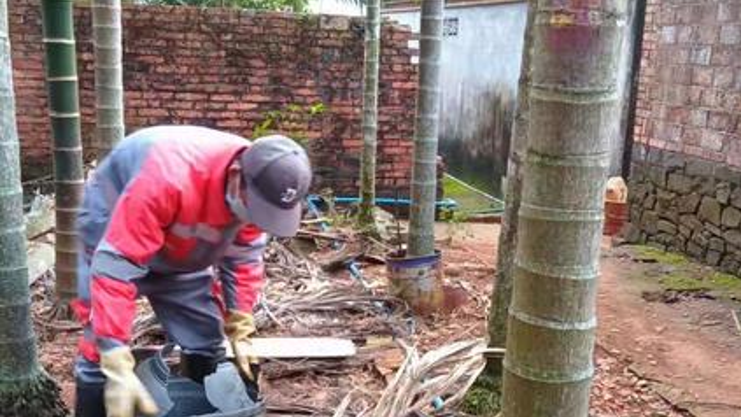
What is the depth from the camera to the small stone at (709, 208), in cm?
813.3
